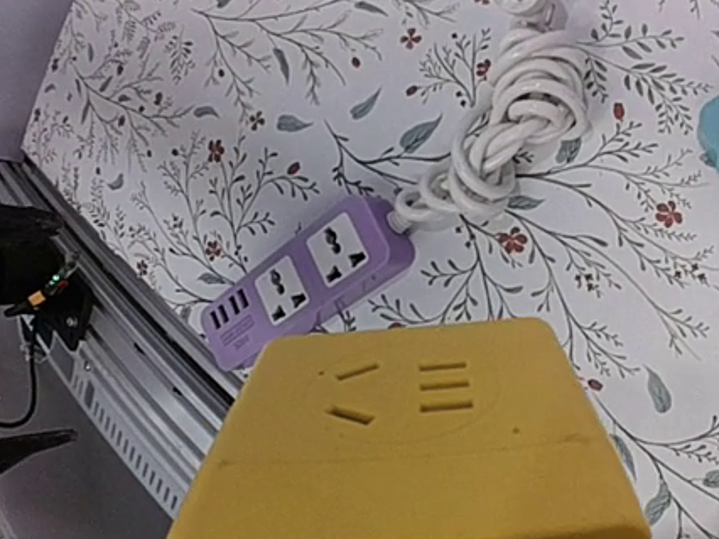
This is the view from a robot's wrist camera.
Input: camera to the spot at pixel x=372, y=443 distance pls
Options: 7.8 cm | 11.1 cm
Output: 7.8 cm
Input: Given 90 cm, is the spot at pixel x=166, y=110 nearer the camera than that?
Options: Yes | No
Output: Yes
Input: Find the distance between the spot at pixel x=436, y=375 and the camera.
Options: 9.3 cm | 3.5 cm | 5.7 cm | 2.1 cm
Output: 9.3 cm
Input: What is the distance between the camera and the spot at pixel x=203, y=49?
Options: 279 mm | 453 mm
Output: 453 mm
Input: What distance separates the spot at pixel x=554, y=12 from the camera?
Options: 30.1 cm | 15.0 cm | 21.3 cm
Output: 30.1 cm
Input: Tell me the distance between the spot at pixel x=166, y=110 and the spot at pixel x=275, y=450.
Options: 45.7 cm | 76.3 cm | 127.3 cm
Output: 45.7 cm
